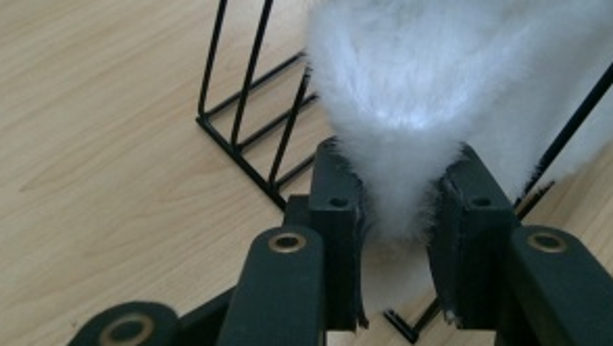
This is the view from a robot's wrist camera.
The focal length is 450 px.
the fluffy cloth at pixel [424, 105] depth from viewpoint (millimeters): 89
point [71, 155] depth from viewpoint (millimeters): 249
